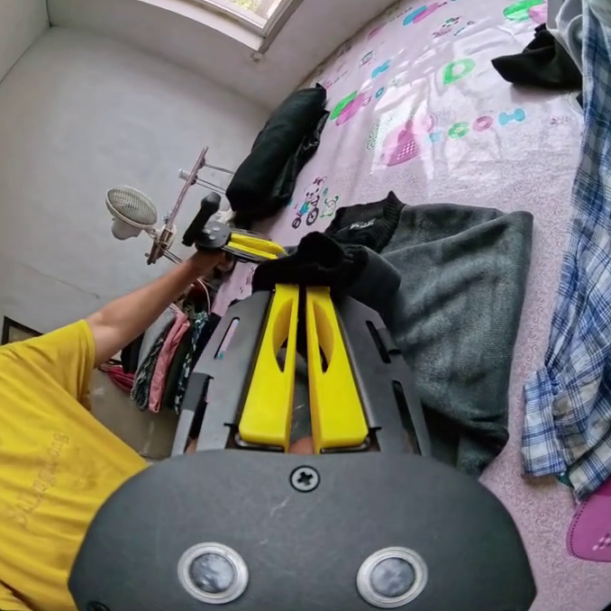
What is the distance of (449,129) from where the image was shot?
1.189ft

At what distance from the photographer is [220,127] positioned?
179.5 cm

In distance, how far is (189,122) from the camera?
5.391 feet

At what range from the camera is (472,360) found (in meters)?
0.234

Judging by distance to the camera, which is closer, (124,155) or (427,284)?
(427,284)

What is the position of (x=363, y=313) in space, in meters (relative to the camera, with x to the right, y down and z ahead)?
(0.023, 0.003, 0.097)

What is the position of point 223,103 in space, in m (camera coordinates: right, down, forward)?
(-0.742, -1.819, 1.753)

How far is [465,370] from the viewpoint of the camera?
237mm

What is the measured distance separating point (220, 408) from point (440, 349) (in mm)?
282

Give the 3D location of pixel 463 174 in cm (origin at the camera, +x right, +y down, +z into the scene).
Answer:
(25.8, -20.4, 32.5)

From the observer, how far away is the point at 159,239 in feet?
3.565

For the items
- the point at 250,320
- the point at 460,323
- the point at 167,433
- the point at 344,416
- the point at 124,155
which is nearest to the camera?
the point at 344,416

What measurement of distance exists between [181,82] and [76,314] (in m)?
2.143

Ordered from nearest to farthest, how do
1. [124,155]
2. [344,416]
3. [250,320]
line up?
[344,416] → [250,320] → [124,155]

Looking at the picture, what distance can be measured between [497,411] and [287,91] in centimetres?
252.6

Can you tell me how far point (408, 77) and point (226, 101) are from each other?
202.7 cm

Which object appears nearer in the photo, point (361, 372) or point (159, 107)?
point (361, 372)

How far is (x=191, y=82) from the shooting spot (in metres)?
1.543

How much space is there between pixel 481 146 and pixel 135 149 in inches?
87.42

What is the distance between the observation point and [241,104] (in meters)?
1.839

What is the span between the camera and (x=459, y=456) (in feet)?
0.728

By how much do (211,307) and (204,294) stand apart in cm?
8.9
